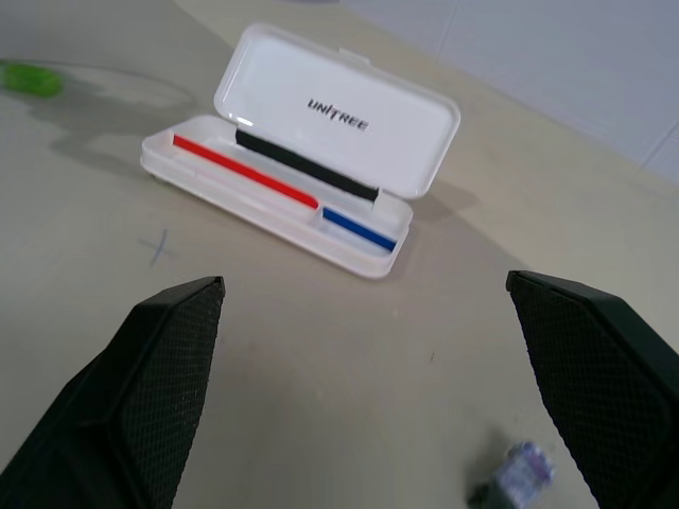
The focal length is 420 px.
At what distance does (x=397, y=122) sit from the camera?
0.33 meters

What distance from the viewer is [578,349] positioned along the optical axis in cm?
7.3

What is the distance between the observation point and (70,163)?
30.4 cm

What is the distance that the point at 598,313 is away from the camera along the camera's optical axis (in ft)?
0.23

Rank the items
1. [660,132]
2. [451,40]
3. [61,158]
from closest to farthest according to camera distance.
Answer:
1. [61,158]
2. [660,132]
3. [451,40]

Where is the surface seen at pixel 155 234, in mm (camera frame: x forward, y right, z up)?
(273, -116, 12)

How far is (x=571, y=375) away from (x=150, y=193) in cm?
29.2

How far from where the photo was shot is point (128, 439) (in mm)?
57

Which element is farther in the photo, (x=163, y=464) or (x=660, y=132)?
(x=660, y=132)

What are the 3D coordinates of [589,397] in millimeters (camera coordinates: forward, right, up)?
(70, 43, -24)

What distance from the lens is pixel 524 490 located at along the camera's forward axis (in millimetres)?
183

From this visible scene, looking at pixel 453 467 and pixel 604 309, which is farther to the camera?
pixel 453 467

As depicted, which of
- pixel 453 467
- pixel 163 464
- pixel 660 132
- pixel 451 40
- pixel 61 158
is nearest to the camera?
pixel 163 464

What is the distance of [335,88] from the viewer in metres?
0.34

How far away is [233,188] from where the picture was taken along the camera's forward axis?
30.8 centimetres

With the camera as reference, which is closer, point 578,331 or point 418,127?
point 578,331

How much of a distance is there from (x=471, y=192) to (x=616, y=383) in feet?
1.24

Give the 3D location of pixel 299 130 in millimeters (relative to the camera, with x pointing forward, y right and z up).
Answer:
(339, -27, 100)

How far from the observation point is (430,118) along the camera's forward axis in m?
0.33

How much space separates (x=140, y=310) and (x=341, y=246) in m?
0.20

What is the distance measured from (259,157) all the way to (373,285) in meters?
0.15

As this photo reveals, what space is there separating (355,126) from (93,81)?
0.869 ft

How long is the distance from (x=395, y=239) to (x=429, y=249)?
37 millimetres
